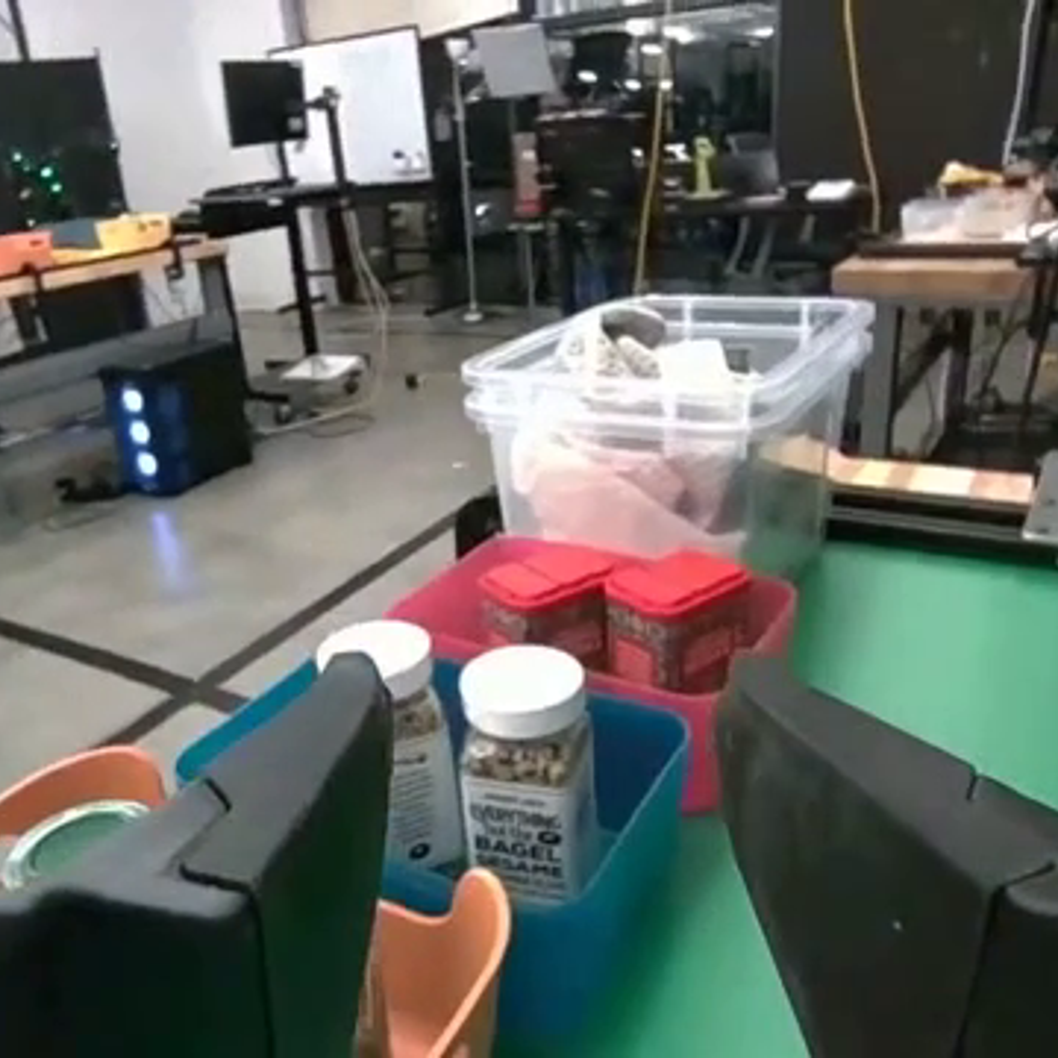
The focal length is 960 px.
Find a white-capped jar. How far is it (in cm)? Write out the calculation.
Location: (398, 645)
Opposite edges: (362, 624), (451, 861)
Apparent size = √((451 − 362)² + (861 − 624)²) = 253 px
Real size ≈ 10.4 cm
Depth = focal length × real size ÷ apparent size = 960 × 10.4 ÷ 253 = 39.5 cm
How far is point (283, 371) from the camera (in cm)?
478.1
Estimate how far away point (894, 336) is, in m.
2.104
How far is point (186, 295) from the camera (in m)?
4.158
